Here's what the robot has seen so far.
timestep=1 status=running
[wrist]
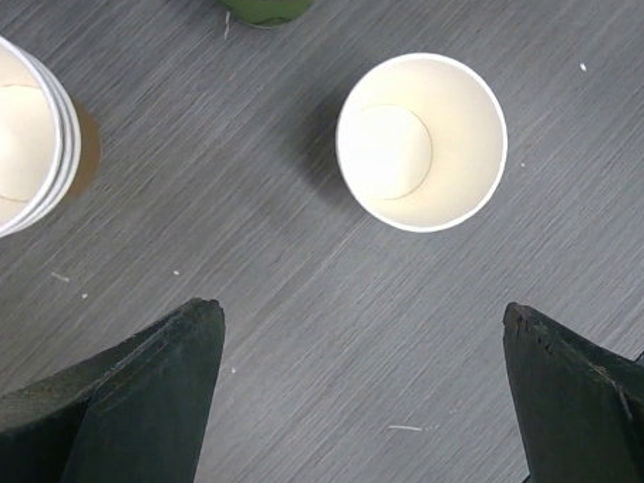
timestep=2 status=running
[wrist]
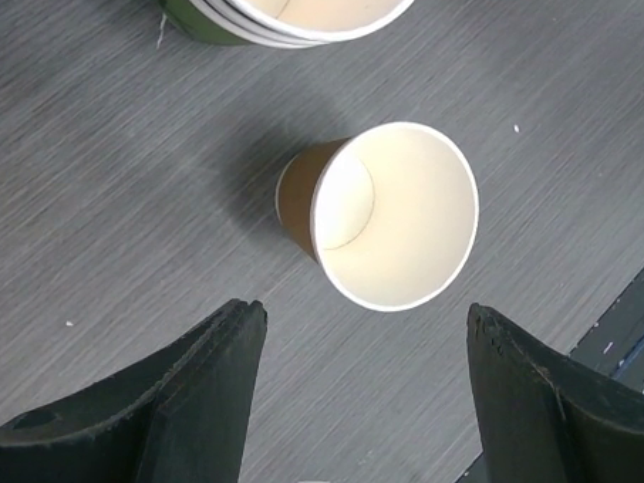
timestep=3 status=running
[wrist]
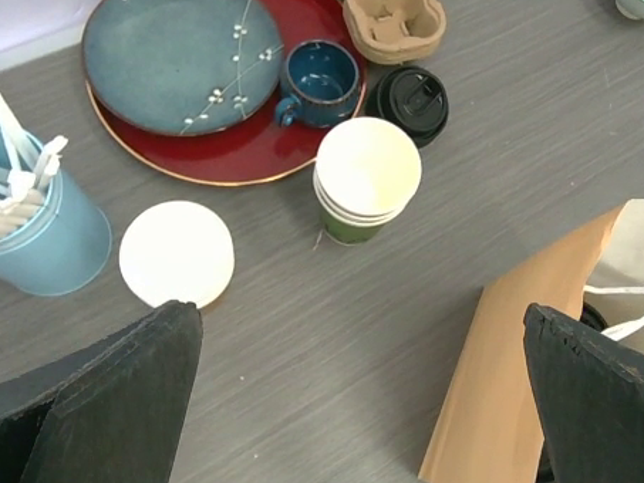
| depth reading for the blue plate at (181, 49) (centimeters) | 63.5 |
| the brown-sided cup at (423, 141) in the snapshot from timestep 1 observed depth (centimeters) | 36.0 |
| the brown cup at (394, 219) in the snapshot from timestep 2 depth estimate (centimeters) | 32.5 |
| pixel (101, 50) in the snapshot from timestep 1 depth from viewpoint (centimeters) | 34.0 |
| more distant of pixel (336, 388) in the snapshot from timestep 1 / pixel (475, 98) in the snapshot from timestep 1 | pixel (336, 388) in the snapshot from timestep 1 |
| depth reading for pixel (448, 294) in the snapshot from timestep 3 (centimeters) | 58.6 |
